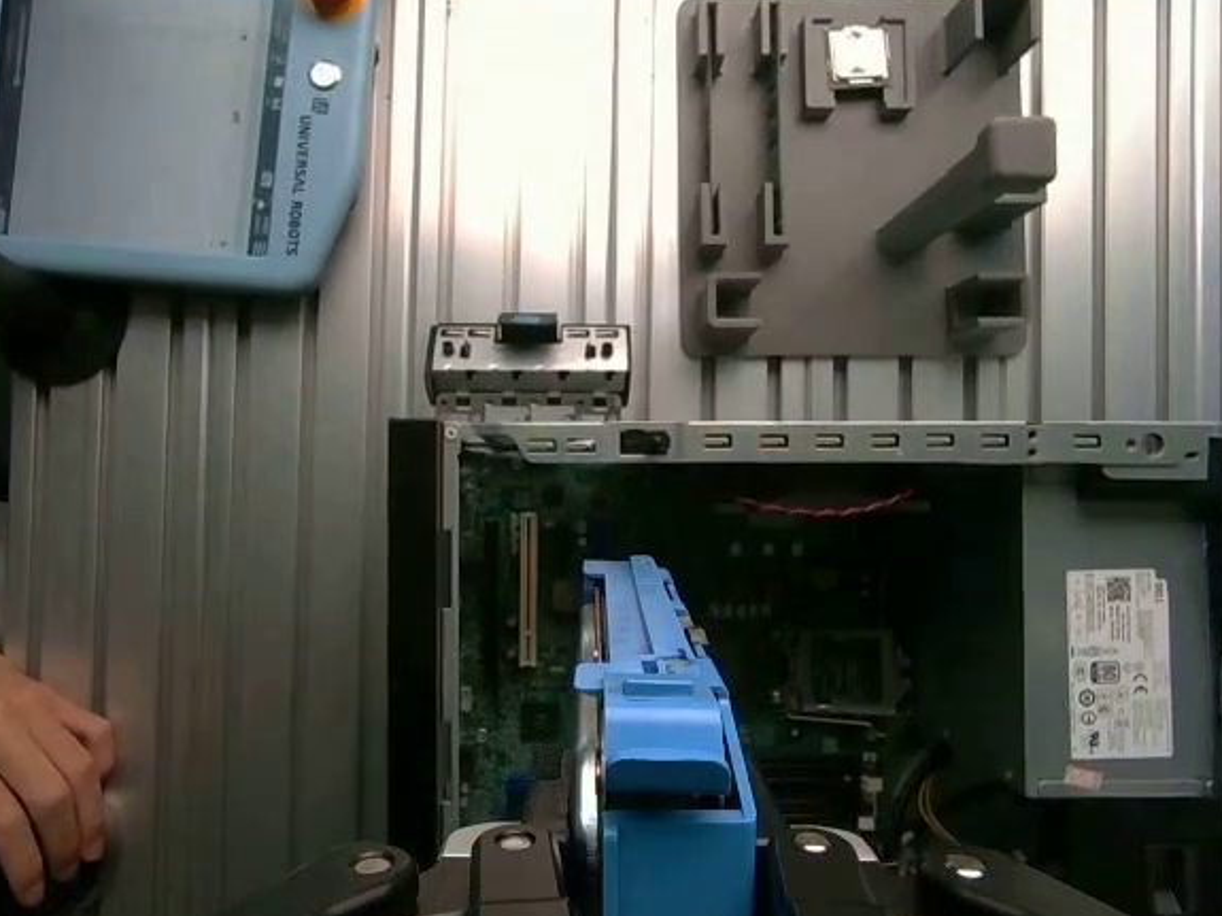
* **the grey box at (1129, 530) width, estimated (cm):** 7.9
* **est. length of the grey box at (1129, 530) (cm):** 12.2
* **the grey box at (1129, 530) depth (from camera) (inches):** 13.6
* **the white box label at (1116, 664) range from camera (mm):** 344
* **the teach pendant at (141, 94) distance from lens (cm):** 47.4
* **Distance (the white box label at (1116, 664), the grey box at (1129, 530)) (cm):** 5.6
